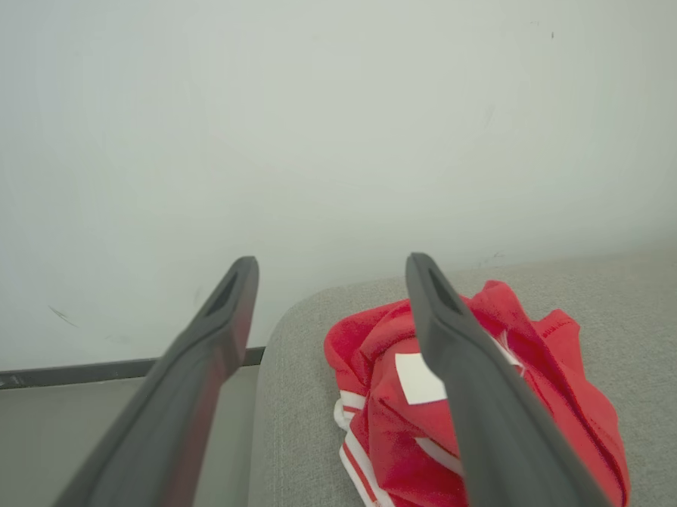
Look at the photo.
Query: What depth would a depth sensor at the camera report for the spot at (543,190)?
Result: 65.7 cm
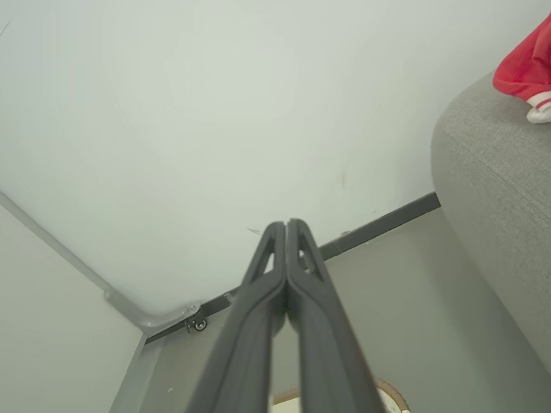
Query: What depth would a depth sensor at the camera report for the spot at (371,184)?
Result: 81.9 cm
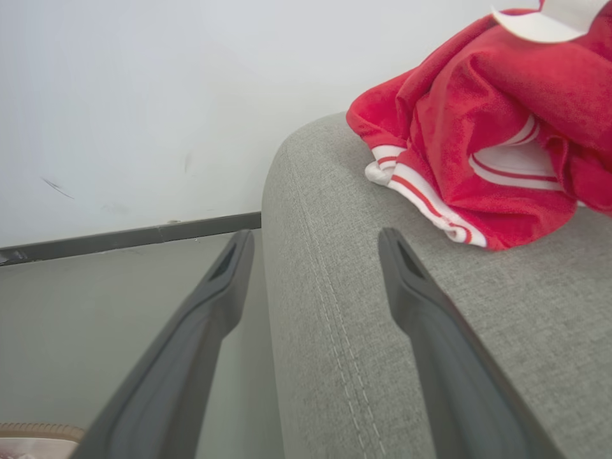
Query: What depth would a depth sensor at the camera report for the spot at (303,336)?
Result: 19.0 cm
